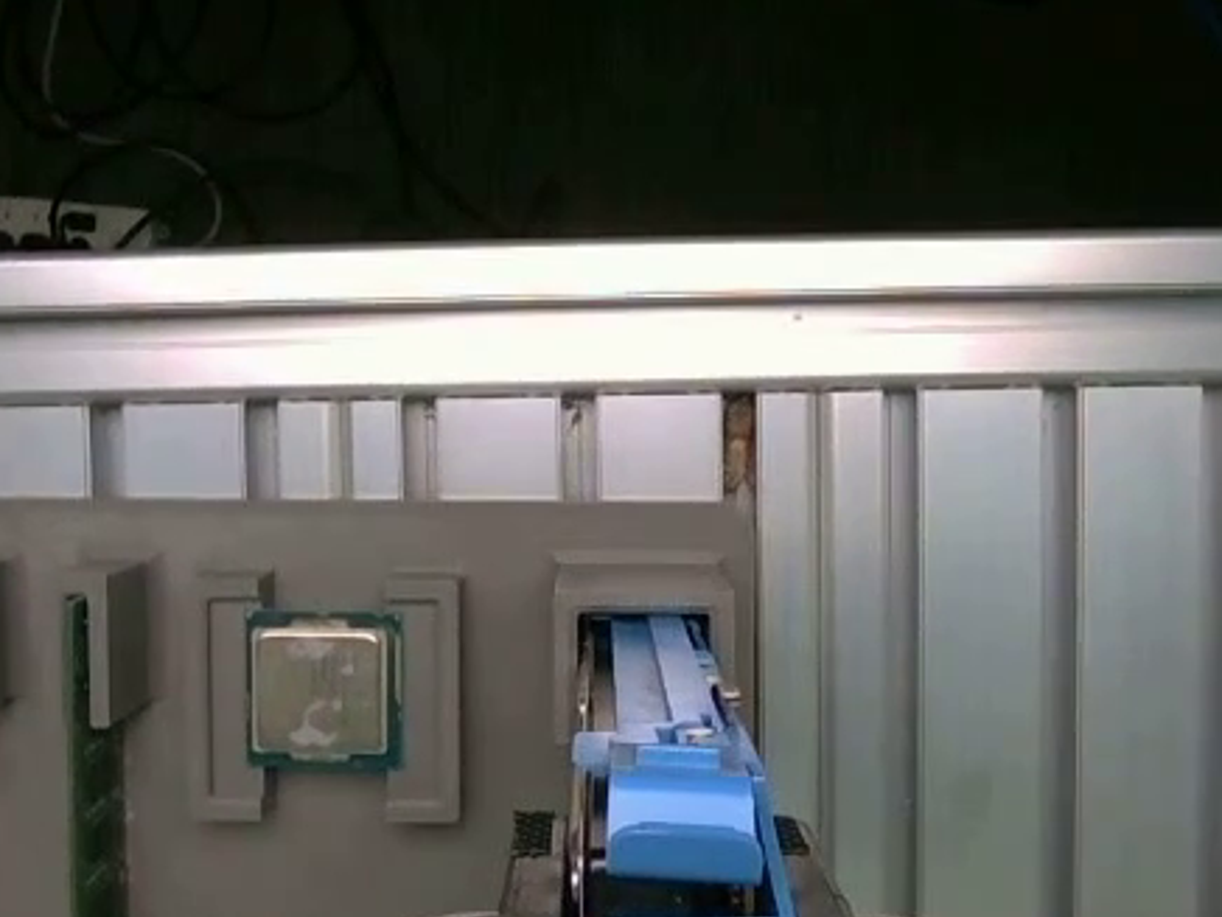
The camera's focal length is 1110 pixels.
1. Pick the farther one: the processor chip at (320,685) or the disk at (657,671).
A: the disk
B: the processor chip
B
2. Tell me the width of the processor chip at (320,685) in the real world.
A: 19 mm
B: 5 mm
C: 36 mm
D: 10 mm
C
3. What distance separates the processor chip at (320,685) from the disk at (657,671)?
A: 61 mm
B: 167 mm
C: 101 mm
C
